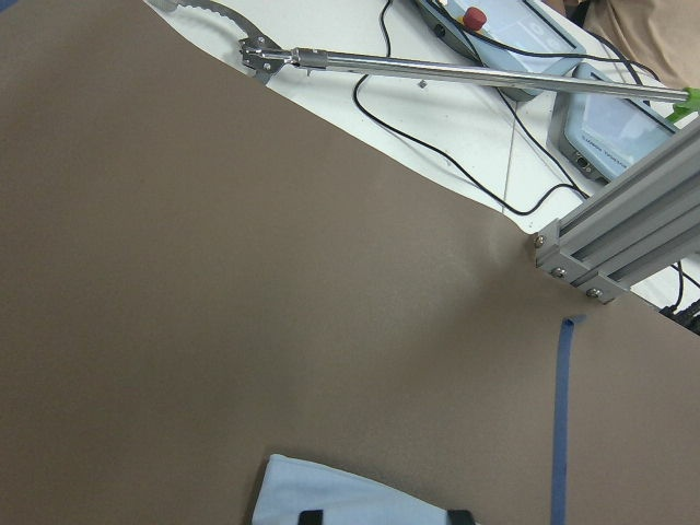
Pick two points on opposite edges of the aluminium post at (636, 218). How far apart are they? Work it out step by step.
Real size ≈ 6.6 cm
Opposite edges: (612, 184), (670, 265)
Size in pixels = √((670 - 612)² + (265 - 184)²) = 100 px
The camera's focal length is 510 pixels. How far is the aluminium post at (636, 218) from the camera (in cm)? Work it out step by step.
Distance from the camera = focal length × real size / size in pixels = 510 × 6.6 / 100 = 33.7 cm
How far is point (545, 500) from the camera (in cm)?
27.6
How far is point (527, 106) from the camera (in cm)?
69.2
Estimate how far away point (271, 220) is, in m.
0.289
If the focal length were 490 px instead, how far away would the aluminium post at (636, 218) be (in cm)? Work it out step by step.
Distance from the camera = focal length × real size / size in pixels = 490 × 6.6 / 100 = 32.3 cm
